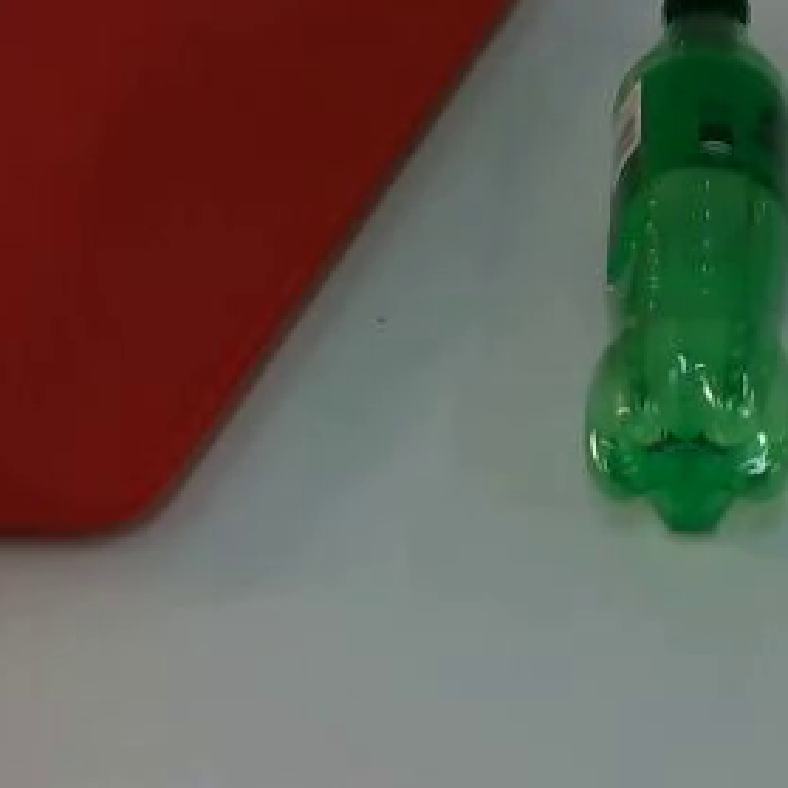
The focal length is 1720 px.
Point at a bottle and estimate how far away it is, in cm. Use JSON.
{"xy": [690, 396], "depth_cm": 47.5}
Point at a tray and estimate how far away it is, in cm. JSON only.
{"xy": [43, 170], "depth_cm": 62.6}
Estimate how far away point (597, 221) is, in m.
0.599
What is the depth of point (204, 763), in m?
0.462
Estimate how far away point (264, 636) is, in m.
0.488
